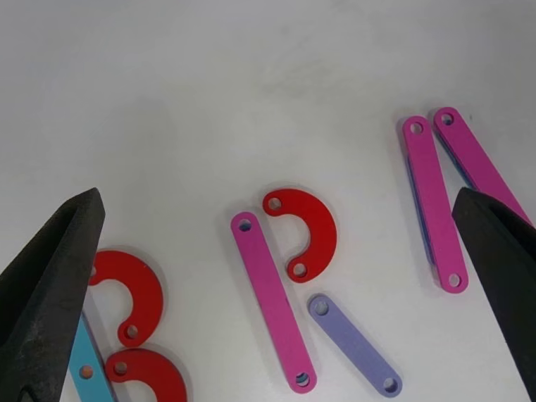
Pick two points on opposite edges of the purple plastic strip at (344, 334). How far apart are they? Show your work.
True size ~ 8.9 cm
Edge pixels: (312, 298), (397, 394)
Size in pixels = sqrt((397 - 312)**2 + (394 - 298)**2) = 128 px
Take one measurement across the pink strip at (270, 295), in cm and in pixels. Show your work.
True size ~ 13.1 cm
Edge pixels: (240, 212), (306, 391)
Size in pixels = sqrt((306 - 240)**2 + (391 - 212)**2) = 191 px
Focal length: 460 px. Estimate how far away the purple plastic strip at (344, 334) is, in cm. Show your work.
Depth = focal length * true size / size in pixels = 460 * 8.9 / 128 = 32.0 cm
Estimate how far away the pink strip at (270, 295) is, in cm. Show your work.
Depth = focal length * true size / size in pixels = 460 * 13.1 / 191 = 31.5 cm
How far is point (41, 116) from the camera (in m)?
0.33
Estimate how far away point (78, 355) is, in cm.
30.3
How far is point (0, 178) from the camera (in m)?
0.33
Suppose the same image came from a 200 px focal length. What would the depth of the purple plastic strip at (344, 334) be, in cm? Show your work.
Depth = focal length * true size / size in pixels = 200 * 8.9 / 128 = 13.9 cm
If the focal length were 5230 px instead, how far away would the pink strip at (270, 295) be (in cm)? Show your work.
Depth = focal length * true size / size in pixels = 5230 * 13.1 / 191 = 358.7 cm
